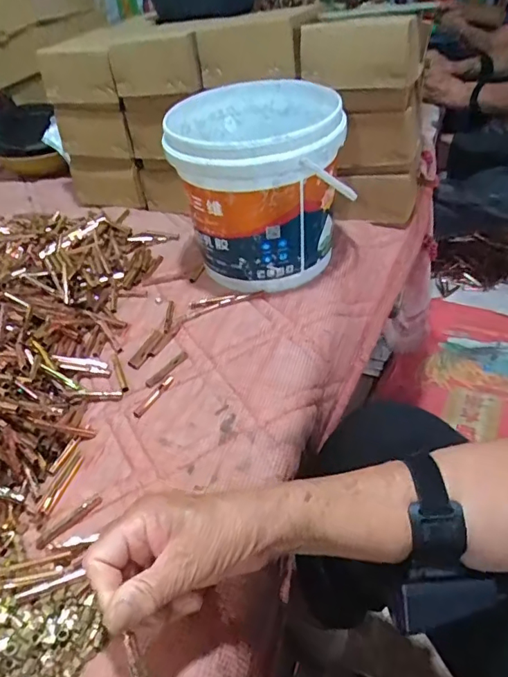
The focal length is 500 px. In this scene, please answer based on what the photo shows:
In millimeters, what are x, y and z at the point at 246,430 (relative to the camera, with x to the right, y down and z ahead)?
(-7, 86, 473)

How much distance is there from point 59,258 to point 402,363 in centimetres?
78.8

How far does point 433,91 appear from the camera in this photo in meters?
1.174

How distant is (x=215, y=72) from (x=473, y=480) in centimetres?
59.3

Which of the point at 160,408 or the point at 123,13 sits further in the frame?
the point at 123,13

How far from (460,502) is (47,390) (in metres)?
0.404

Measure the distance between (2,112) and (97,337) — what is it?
0.771 m

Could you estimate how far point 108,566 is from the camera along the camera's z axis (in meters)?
0.304

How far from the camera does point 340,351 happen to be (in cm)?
60.2

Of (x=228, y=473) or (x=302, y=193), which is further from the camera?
(x=302, y=193)

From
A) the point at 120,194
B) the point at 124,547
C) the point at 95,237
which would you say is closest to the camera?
the point at 124,547

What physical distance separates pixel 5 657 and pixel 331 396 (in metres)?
0.382

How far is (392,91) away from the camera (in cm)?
63.1

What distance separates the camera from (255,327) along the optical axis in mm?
583

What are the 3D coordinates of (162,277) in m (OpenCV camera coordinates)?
(-0.123, -0.082, 0.677)

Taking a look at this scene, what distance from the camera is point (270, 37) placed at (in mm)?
594

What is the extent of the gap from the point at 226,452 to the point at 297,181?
11.58 inches

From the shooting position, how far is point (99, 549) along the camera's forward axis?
0.307 metres

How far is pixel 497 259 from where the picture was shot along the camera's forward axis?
1497 mm

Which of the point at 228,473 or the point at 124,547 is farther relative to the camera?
the point at 228,473

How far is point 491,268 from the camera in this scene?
1.456 m

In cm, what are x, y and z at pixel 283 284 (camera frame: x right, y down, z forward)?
(3.7, -6.8, 63.8)

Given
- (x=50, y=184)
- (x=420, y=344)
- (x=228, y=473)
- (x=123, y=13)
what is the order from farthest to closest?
1. (x=123, y=13)
2. (x=420, y=344)
3. (x=50, y=184)
4. (x=228, y=473)
